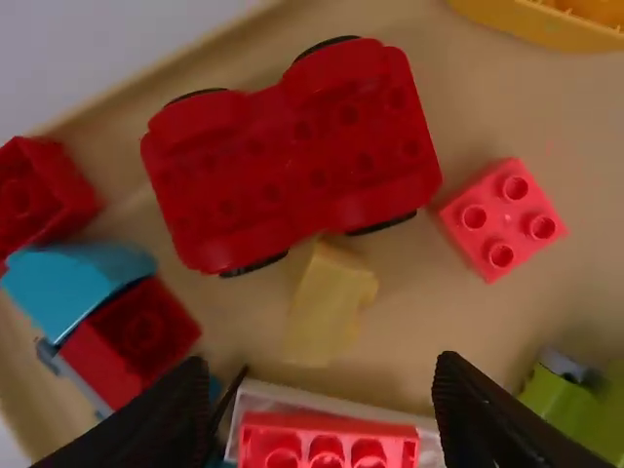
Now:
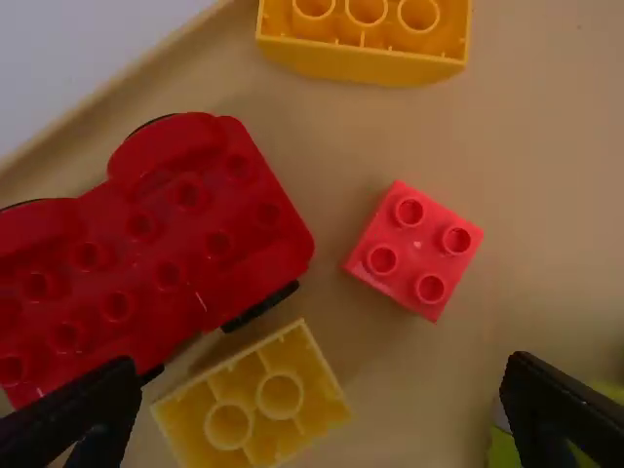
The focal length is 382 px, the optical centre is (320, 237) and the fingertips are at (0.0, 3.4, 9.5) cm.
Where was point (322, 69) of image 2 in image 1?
[485, 17]
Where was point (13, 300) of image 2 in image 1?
[190, 172]
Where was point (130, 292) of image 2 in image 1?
[278, 185]
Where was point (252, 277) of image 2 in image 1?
[384, 197]
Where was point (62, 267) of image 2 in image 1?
[230, 151]
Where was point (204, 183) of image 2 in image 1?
[364, 108]
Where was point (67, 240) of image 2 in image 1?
[239, 131]
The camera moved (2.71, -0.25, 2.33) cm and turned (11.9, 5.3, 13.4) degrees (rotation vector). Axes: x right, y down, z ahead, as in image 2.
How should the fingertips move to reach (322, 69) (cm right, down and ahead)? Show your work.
In image 1: (485, 17)
Lens distortion: small
With the camera's turn undone = (485, 17) rotated by (-11.9, -5.3, -13.4) degrees = (392, 93)
Disparity in x = 392 - 322 = 70 px
Pixels from centre = 392 - 320 = 72 px
Depth = (focal length × move right - pixels from centre × move ahead) / disparity = (382 × 2.71 - 72 × 2.33) / 70 = (1035.22 - 167.76) / 70 = 867.46 / 70 = 12.4 cm
Right of the camera = (x - centre x) × depth / focal length = (322 - 320) × 12.4 / 382 = 0.1 cm
Down from the camera = (y - centre y) × depth / focal length = (69 - 237) × 12.4 / 382 = -5.5 cm
From the fingertips = (right, down, depth) - fingertips = (0.1, -5.5, 12.4) - (0.0, 3.4, 9.5) = (0.1, -8.9, 2.9) cm
Is that point where the fingertips would close? no
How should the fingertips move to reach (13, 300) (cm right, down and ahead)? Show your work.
In image 1: (190, 172)
Lens distortion: small
With the camera's turn undone = (190, 172) rotated by (-11.9, -5.3, -13.4) degrees = (148, 287)
Disparity in x = 148 - 13 = 135 px
Pixels from centre = 148 - 320 = -172 px
Depth = (focal length × move right - pixels from centre × move ahead) / disparity = (382 × 2.71 - (-172) × 2.33) / 135 = (1035.22 - (-400.76)) / 135 = 1435.98 / 135 = 10.6 cm
Right of the camera = (x - centre x) × depth / focal length = (13 - 320) × 10.6 / 382 = -8.5 cm
Down from the camera = (y - centre y) × depth / focal length = (300 - 237) × 10.6 / 382 = 1.7 cm
From the fingertips = (right, down, depth) - fingertips = (-8.5, 1.7, 10.6) - (0.0, 3.4, 9.5) = (-8.5, -1.7, 1.1) cm
Is that point where the fingertips would close? no
